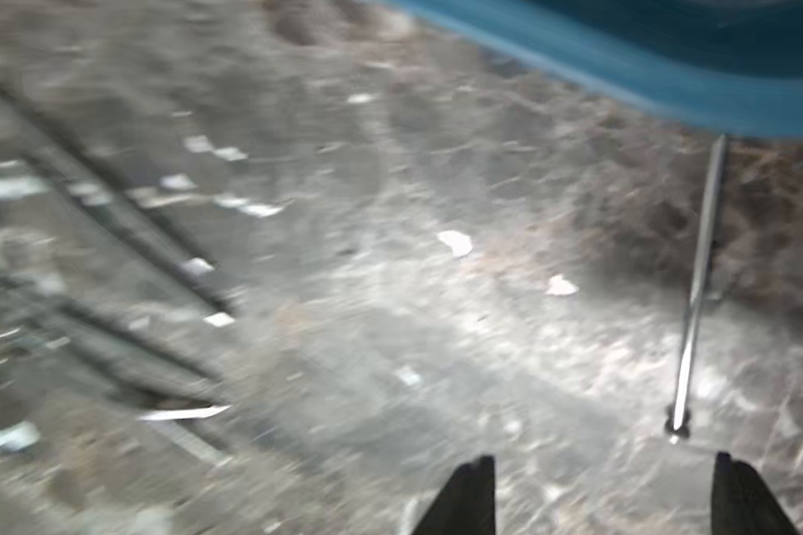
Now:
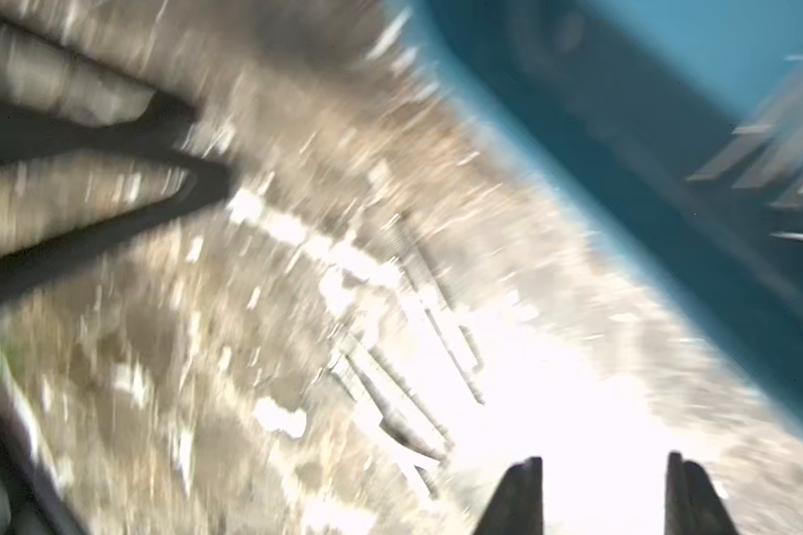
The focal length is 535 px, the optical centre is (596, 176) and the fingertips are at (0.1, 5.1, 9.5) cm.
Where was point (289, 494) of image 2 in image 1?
[54, 521]
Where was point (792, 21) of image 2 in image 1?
out of view
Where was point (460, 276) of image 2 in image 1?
[120, 141]
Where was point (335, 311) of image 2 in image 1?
out of view
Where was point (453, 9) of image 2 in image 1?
out of view
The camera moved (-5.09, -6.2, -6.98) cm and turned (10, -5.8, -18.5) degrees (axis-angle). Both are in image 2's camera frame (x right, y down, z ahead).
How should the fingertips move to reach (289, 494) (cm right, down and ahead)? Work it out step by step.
Match in image 1: (54, 521)
Lens distortion: small
With the camera's turn undone = (54, 521) rotated by (-10, 5.8, 18.5) degrees = (16, 430)
Shift in x = 16 − 289 = -273 px
Pixels from centre = 16 − 596 = -580 px
Depth = (focal length × move right − pixels from centre × move ahead) / shift = (535 × (-5.09) − (-580) × (-6.98)) / (-273) = (-2723.15 − 4048.4) / (-273) = -6771.55 / (-273) = 24.8 cm
Right of the camera ≈ -14.3 cm
Down from the camera ≈ 13.8 cm
From the fingertips = (right, down, depth) − fingertips = (-14.3, 13.8, 24.8) − (0.1, 5.1, 9.5) = (-14.4, 8.7, 15.3) cm
If I closed now, would that point be between the fingertips? no
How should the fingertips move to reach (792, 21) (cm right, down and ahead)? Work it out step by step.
Match in image 1: out of view, so can't triangulate
Depth ≈ 19.1 cm
Right of the camera ≈ 7.0 cm
Down from the camera ≈ -5.2 cm
From the fingertips = (right, down, depth) − fingertips = (7.0, -5.2, 19.1) − (0.1, 5.1, 9.5) = (6.9, -10.3, 9.6) cm
If I closed now, would that point be between the fingertips? no
